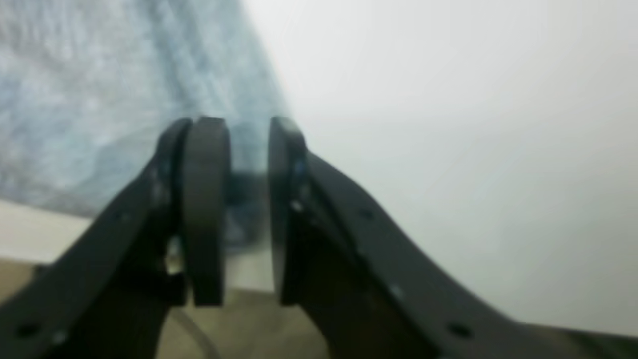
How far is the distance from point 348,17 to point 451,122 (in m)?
0.043

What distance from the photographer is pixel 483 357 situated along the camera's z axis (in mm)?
54

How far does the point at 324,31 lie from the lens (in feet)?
0.400

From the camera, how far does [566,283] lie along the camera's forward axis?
15.7cm

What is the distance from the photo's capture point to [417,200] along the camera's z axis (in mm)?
140

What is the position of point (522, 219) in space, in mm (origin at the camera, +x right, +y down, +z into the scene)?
(64, 13, 147)

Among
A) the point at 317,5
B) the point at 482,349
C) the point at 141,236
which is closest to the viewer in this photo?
the point at 482,349

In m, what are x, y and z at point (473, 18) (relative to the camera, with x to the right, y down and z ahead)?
(0.042, -0.045, 0.126)

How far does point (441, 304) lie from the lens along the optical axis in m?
0.063

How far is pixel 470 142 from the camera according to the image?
0.448ft

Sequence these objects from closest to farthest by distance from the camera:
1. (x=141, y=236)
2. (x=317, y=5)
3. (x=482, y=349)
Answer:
(x=482, y=349) < (x=141, y=236) < (x=317, y=5)

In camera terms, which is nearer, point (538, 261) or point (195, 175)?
point (195, 175)

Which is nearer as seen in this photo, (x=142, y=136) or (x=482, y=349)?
(x=482, y=349)

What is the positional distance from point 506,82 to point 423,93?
2.4cm

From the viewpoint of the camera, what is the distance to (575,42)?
131mm

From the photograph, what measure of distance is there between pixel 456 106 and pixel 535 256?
0.058 meters

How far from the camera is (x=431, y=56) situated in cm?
12.7

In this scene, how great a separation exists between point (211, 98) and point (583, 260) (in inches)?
5.17

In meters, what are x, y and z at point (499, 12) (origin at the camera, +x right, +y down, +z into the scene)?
(0.049, -0.046, 0.126)

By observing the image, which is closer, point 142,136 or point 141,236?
point 141,236

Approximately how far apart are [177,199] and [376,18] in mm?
74

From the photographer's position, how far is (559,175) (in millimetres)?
144
